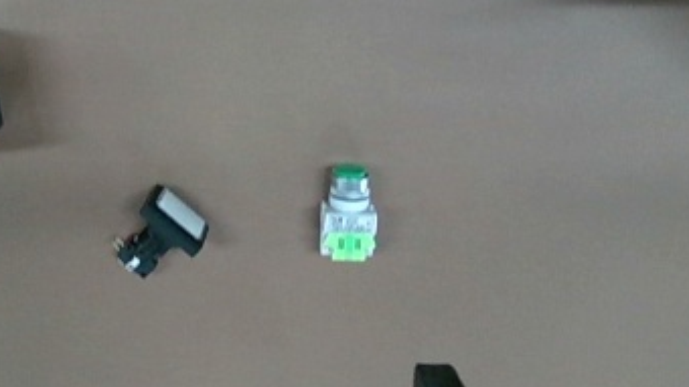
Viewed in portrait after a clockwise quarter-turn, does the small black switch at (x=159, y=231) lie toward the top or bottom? top
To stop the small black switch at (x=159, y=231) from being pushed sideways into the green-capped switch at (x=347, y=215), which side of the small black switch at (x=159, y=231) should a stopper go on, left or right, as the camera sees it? right
